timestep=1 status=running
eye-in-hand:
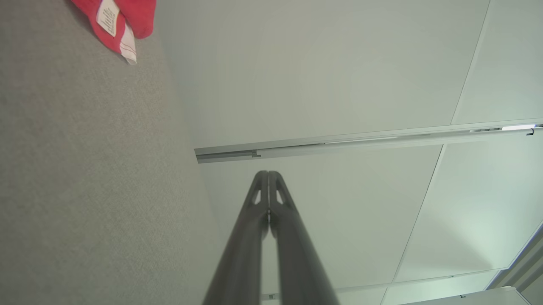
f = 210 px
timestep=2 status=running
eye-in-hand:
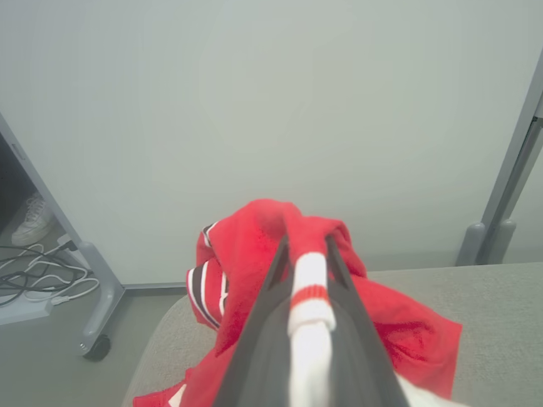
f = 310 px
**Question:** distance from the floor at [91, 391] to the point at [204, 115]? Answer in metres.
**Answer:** Approximately 0.635 metres.

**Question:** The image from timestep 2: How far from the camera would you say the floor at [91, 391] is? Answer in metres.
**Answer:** Approximately 0.698 metres.

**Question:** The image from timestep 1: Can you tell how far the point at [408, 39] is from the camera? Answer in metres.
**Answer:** Approximately 0.496 metres.

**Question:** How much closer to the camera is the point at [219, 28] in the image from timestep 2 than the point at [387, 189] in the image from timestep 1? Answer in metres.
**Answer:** 0.270 metres.

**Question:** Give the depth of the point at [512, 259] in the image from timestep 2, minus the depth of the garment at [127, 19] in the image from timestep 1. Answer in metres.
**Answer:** 0.480 metres.

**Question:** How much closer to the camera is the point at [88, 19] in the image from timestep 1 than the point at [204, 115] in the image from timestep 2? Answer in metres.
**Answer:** 0.368 metres.

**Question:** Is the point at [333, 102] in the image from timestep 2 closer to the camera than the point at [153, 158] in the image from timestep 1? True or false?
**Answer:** False.

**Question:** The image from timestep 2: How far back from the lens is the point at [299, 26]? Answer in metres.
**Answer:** Approximately 0.440 metres.

